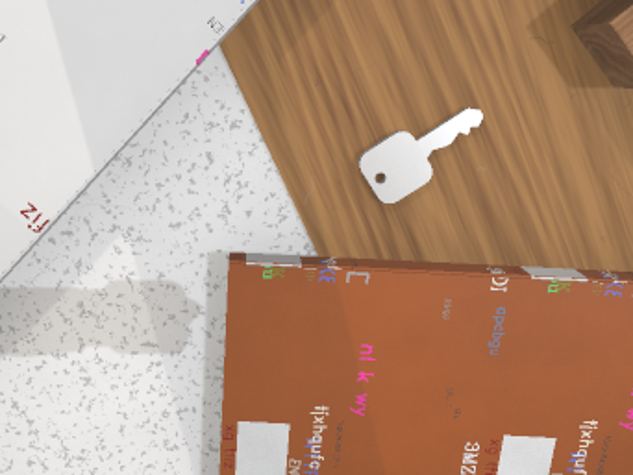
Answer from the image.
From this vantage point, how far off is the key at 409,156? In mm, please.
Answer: The camera is 240 millimetres from the key at 409,156.
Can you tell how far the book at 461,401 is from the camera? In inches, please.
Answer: That's 10.2 inches.
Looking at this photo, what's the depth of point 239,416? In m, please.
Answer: It's about 0.253 metres away.
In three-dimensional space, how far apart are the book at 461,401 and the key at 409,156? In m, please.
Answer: Close to 0.096 metres.
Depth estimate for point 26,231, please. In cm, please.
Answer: Its depth is about 21.7 centimetres.
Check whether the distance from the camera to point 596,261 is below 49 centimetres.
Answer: yes
